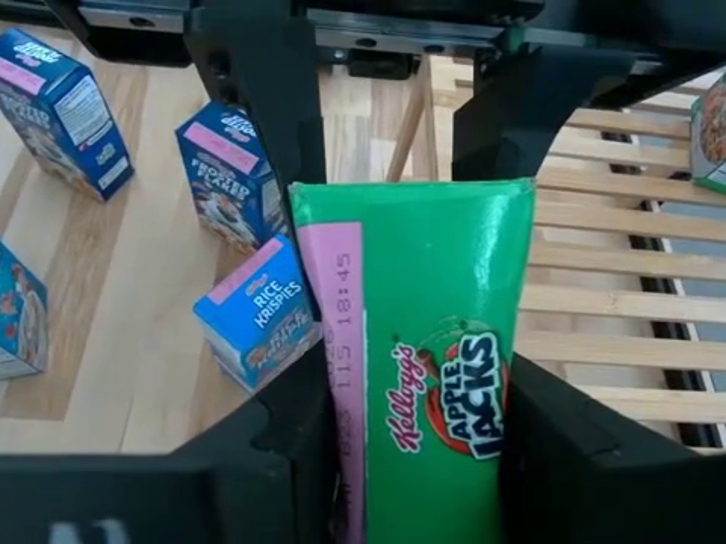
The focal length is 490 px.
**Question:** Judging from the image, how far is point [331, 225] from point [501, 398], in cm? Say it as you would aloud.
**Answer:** Four centimetres

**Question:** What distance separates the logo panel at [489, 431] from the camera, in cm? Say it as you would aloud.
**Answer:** Eight centimetres

